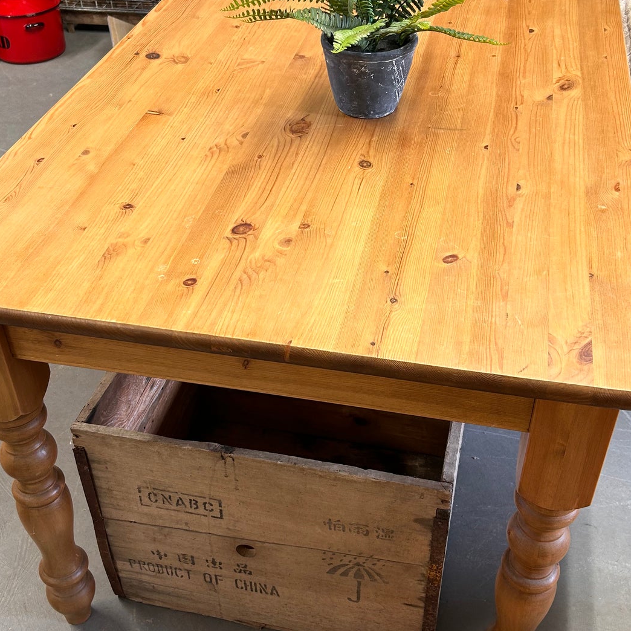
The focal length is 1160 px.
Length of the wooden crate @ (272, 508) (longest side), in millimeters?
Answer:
close to 630 millimeters
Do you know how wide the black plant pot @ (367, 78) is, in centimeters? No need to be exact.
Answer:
My estimate is 13 centimeters.
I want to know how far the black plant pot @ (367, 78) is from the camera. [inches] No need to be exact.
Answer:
Estimated at 75 inches.
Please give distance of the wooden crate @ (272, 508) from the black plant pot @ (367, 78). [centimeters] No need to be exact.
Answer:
roughly 72 centimeters
